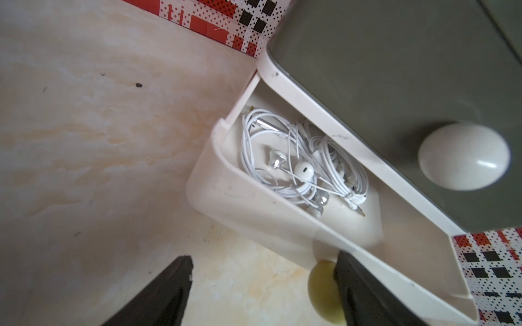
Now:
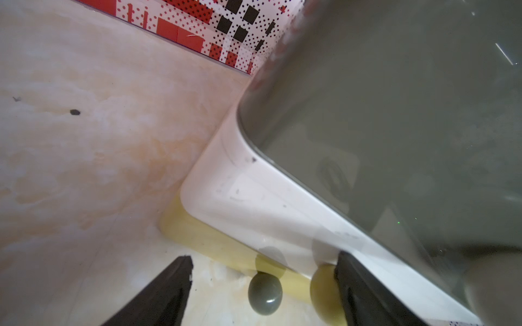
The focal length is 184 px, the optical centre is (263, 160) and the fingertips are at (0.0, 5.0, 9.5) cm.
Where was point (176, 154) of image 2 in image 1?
[209, 121]
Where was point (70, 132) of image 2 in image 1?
[136, 99]
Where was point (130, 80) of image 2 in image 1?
[173, 63]
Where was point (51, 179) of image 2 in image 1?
[127, 129]
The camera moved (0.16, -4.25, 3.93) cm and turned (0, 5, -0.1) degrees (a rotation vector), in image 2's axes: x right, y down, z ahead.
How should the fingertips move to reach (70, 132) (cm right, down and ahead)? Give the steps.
Match in image 1: (136, 99)
Lens distortion: small
With the camera's turn undone = (136, 99) rotated by (0, -5, 0.1) degrees = (111, 95)
Shift in x = 111 − 70 = 41 px
Pixels from centre = 111 − 263 = -152 px
Depth = (focal length × move right − pixels from centre × move ahead) ÷ shift = (184 × 0.16 − (-152) × 3.93) ÷ 41 = (29.44 − (-597.36)) ÷ 41 = 626.8 ÷ 41 = 15.3 cm
Right of the camera ≈ -16.2 cm
Down from the camera ≈ -2.2 cm
Offset = (right, down, depth) − fingertips = (-16.2, -2.2, 15.3) − (0.0, 5.0, 9.5) = (-16.2, -7.2, 5.8) cm
Between the fingers? no
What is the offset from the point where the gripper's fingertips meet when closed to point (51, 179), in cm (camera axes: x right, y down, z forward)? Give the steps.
Match in image 1: (127, 129)
Lens distortion: small, but non-square pixels can throw off triangulation
Estimated depth ≈ 13.3 cm
Right of the camera ≈ -15.4 cm
Down from the camera ≈ 1.2 cm
Offset = (right, down, depth) − fingertips = (-15.4, 1.2, 13.3) − (0.0, 5.0, 9.5) = (-15.4, -3.8, 3.8) cm
Between the fingers? no
